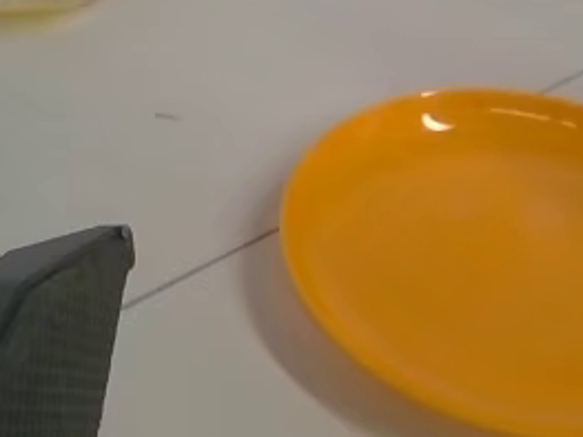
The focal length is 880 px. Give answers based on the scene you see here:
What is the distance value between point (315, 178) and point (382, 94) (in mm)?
106

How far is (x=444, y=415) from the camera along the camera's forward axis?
0.967ft

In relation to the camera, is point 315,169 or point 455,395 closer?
point 455,395

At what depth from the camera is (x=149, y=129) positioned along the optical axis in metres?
0.42

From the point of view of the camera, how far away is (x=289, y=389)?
0.30 m

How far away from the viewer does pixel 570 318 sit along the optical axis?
0.33 meters

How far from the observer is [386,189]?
38.3cm

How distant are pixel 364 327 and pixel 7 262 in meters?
0.23

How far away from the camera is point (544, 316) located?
1.073 ft

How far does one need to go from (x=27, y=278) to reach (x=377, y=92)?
390 mm

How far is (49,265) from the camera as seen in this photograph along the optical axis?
0.08 m

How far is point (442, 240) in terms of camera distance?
359 millimetres

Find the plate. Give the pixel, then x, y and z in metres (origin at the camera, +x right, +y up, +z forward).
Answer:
(528,265), at (0.097, -0.019, 0.351)

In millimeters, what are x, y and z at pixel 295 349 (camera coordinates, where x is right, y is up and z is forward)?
(2, -47, 317)

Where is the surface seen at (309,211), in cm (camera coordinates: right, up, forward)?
(0.8, 0.3, 35.6)

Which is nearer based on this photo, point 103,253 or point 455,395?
point 103,253

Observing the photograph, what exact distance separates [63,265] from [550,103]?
37.1cm
